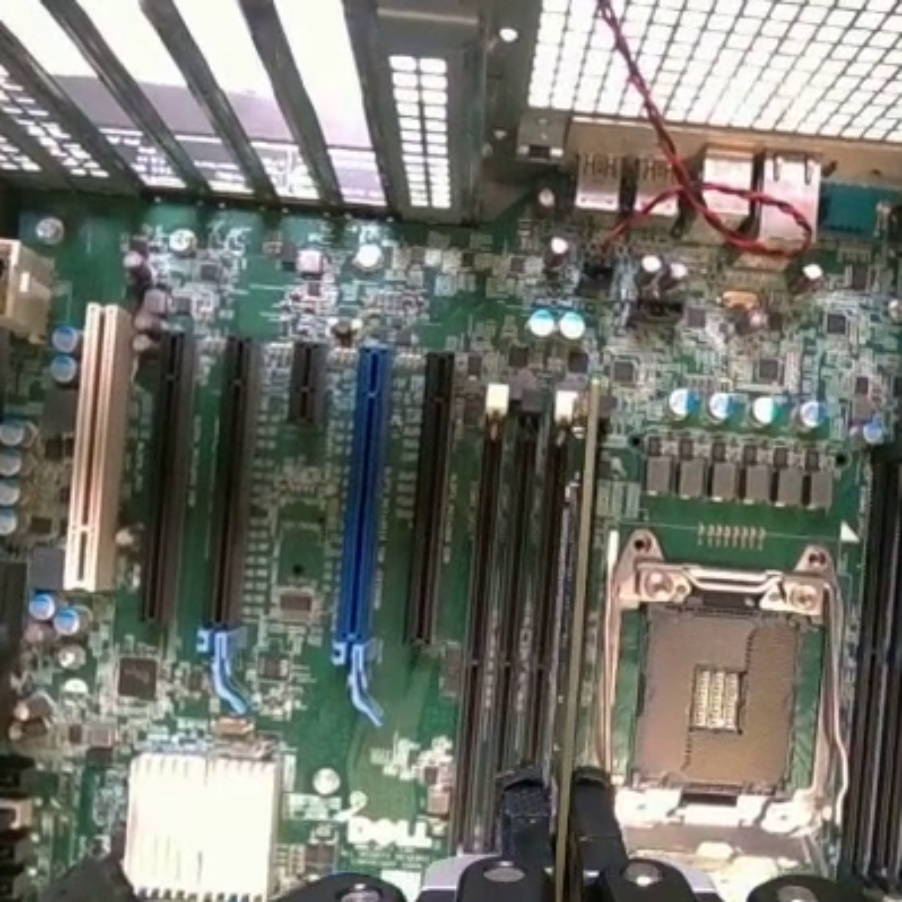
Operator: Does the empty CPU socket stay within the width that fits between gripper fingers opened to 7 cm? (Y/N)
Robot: Y
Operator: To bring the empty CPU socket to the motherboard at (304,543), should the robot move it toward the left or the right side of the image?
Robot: left
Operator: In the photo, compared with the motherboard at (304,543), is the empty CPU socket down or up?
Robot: down
